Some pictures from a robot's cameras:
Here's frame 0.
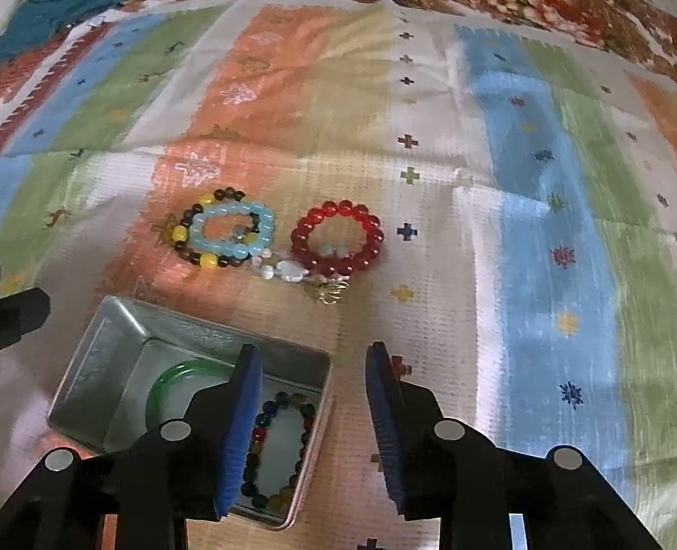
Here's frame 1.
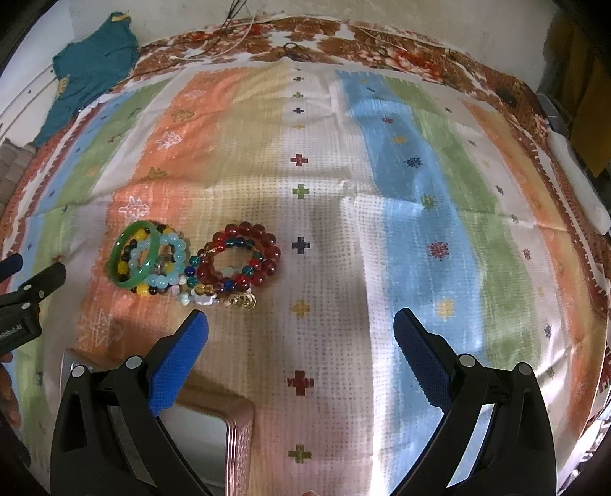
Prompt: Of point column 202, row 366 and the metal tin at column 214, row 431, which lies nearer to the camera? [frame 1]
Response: The metal tin at column 214, row 431.

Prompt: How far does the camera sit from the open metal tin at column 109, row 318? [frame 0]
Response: 0.205 m.

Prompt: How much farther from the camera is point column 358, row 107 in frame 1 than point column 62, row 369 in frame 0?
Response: 0.092 m.

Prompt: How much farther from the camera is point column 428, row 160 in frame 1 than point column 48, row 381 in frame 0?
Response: 0.036 m.

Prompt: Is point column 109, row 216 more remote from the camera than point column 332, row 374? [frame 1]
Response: Yep.

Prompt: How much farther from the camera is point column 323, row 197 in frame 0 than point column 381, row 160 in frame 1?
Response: 0.066 m.

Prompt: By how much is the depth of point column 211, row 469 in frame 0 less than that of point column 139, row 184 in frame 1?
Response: 0.149 m.

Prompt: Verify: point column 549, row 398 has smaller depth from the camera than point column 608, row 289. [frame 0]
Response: Yep.

